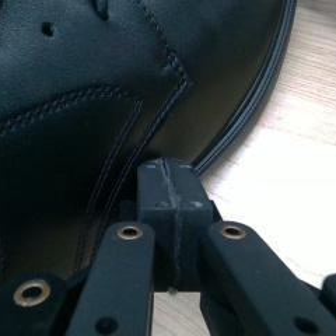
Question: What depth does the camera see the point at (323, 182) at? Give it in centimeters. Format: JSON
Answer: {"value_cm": 13.0}

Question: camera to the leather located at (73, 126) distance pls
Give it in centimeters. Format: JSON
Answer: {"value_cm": 7.7}

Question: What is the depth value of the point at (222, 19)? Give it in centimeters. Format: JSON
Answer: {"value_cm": 9.7}

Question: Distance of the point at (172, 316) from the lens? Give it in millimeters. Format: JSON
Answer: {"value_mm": 128}

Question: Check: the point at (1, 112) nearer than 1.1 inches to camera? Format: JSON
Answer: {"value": false}

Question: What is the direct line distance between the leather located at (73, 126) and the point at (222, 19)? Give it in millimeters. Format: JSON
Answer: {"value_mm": 59}

